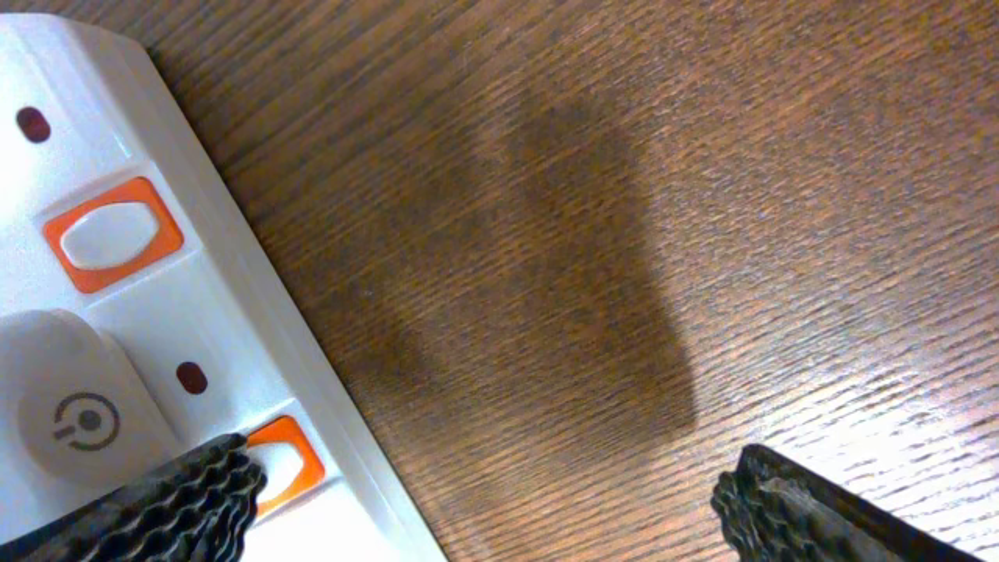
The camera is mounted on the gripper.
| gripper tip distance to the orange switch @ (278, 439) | 44 mm |
